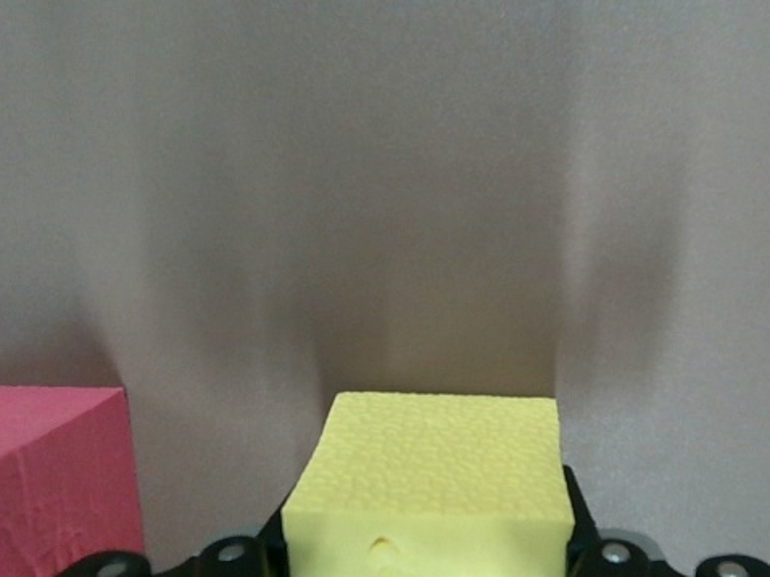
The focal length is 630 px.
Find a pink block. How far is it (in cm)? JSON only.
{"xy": [49, 500], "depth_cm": 15.5}
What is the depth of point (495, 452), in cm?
14.0
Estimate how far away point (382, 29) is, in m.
0.159
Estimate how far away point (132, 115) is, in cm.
16.7
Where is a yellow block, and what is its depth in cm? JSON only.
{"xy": [429, 518], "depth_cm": 11.7}
